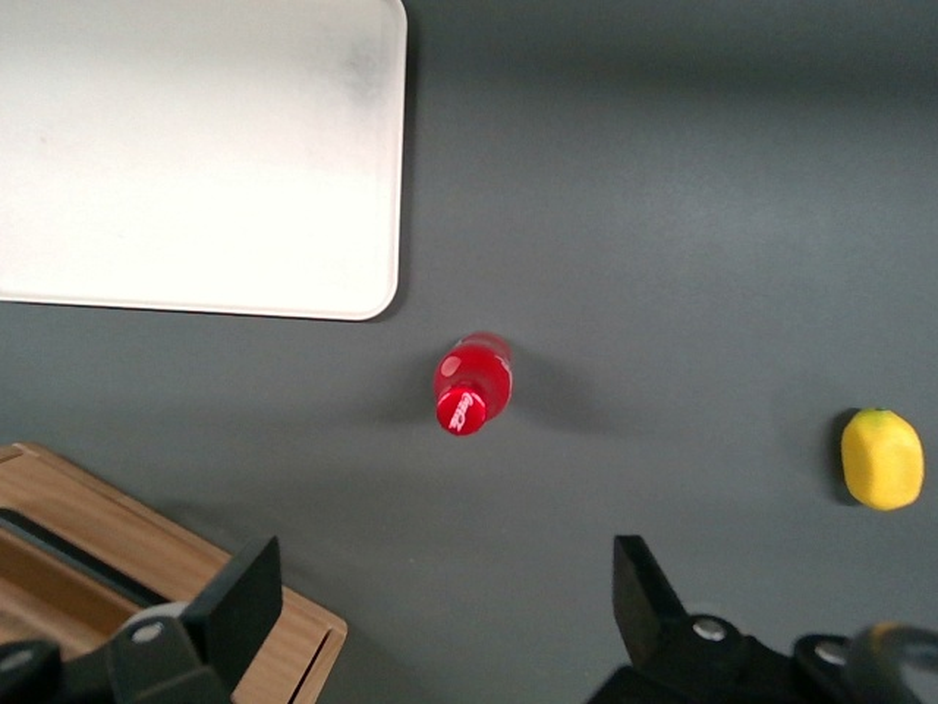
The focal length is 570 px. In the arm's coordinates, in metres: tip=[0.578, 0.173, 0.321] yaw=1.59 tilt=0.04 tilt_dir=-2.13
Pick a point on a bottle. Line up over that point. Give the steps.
Bottle: at (474, 373)
Where the gripper would land: (469, 424)
Gap right in the image ≈ 0.001 m
Gap up in the image ≈ 0.023 m
Image right, in the arm's axes = (cos(yaw), sin(yaw)) = (cos(1.59), sin(1.59)) = (-0.019, 1.000)
Image up, in the arm's axes = (-sin(yaw), cos(yaw)) = (-1.000, -0.019)
Move = gap right × image right + gap up × image up = 0.001 × (-0.019, 1.000) + 0.023 × (-1.000, -0.019) = (-0.023, 0.001) m
New position = tip + move = (0.578, 0.173) + (-0.023, 0.001) = (0.555, 0.174) m
Distance to move = √((-0.023)² + 0.001²) = 0.023 m
Lined up to begin with (within 0.02 m)? 0.023 ≥ 0.02, so no
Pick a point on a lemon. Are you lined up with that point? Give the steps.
Lemon: at (881, 448)
Where the gripper would land: (469, 424)
Gap right in the image ≈ 0.307 m
Gap up in the image ≈ -0.056 m
Image right, in the arm's axes = (cos(yaw), sin(yaw)) = (cos(1.59), sin(1.59)) = (-0.019, 1.000)
Image up, in the arm's axes = (-sin(yaw), cos(yaw)) = (-1.000, -0.019)
Move = gap right × image right + gap up × image up = 0.307 × (-0.019, 1.000) + (-0.056) × (-1.000, -0.019) = (0.050, 0.308) m
New position = tip + move = (0.578, 0.173) + (0.050, 0.308) = (0.628, 0.481) m
Distance to move = √(0.050² + 0.308²) = 0.312 m
Lined up (within 0.02 m)? 0.312 ≥ 0.02, so no
